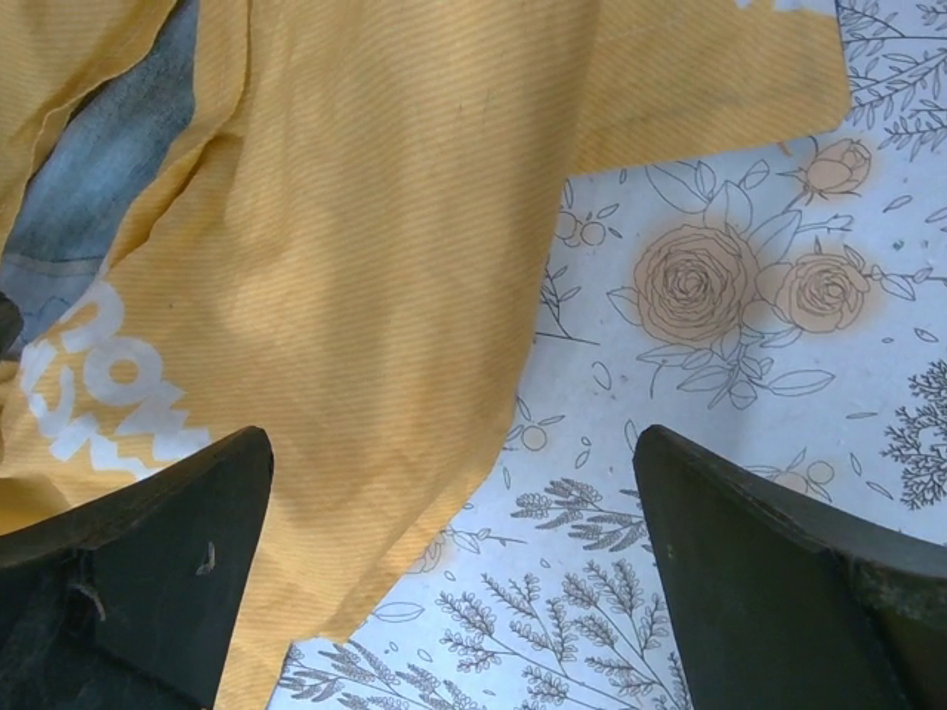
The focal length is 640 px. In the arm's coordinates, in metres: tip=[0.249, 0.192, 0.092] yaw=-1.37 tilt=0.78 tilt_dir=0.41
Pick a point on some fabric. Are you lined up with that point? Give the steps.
Fabric: at (308, 309)
Going straight down, the gripper lands at: (489, 402)
Error right in the picture ≈ -0.064 m
Error up in the picture ≈ 0.028 m
Picture right, in the arm's axes = (cos(yaw), sin(yaw)) = (cos(-1.37), sin(-1.37)) = (0.199, -0.980)
Picture up, in the arm's axes = (-sin(yaw), cos(yaw)) = (0.980, 0.199)
Move = error right · picture right + error up · picture up = -0.064 · (0.199, -0.980) + 0.028 · (0.980, 0.199) = (0.015, 0.068) m
New position = tip + move = (0.249, 0.192) + (0.015, 0.068) = (0.264, 0.260) m
Distance to move = √(0.015² + 0.068²) = 0.070 m
Lined up (within 0.02 m)? 0.070 ≥ 0.02, so no
